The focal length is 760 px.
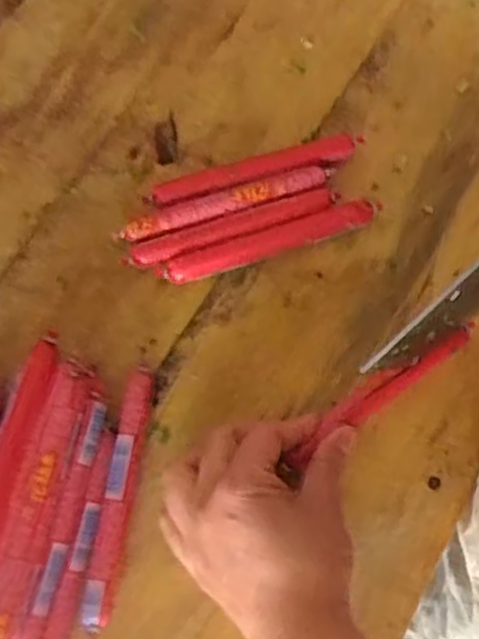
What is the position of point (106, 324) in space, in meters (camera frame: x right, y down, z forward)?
(-0.081, 0.003, 0.475)

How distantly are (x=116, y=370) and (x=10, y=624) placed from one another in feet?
0.48

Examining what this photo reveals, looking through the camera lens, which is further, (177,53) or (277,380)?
(177,53)

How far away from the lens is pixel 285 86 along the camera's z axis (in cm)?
53.0

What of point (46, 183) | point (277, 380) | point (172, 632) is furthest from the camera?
point (46, 183)

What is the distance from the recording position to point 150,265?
473mm

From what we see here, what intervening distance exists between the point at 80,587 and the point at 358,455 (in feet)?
0.54

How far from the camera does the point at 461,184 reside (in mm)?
489

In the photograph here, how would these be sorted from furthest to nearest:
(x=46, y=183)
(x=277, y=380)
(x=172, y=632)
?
(x=46, y=183)
(x=277, y=380)
(x=172, y=632)

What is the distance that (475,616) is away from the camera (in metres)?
0.41

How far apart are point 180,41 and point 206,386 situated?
253mm

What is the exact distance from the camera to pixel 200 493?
0.40 m

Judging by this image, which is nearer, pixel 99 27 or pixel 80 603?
pixel 80 603

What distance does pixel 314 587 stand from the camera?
1.145ft

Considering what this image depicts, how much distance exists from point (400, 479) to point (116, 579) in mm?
164

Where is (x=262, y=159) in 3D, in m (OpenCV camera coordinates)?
(0.015, -0.105, 0.494)

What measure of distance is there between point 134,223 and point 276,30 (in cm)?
18.4

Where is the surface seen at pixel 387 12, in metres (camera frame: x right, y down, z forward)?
(0.110, -0.229, 0.550)

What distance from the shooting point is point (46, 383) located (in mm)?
442

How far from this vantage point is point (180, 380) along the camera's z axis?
46.3cm

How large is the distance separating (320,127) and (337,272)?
10.9 cm

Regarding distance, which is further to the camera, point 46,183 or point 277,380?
point 46,183

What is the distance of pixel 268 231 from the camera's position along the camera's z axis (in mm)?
474
